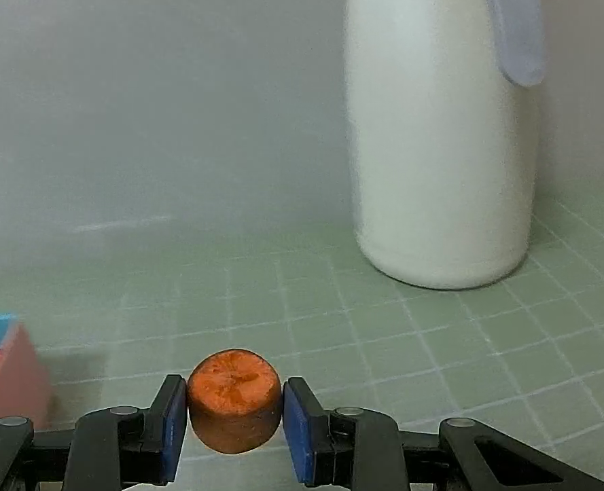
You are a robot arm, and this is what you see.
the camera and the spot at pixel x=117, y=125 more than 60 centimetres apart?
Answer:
No.
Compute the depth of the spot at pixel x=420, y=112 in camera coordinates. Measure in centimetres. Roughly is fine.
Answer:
The depth is 27 centimetres.
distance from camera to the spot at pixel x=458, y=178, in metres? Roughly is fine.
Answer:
Depth: 0.29 metres.
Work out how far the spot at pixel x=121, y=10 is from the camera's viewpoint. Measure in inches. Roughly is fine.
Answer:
It's 13 inches away.
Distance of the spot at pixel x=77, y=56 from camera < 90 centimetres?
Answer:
Yes.
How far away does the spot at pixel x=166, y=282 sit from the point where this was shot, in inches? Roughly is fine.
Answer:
Its depth is about 14 inches.
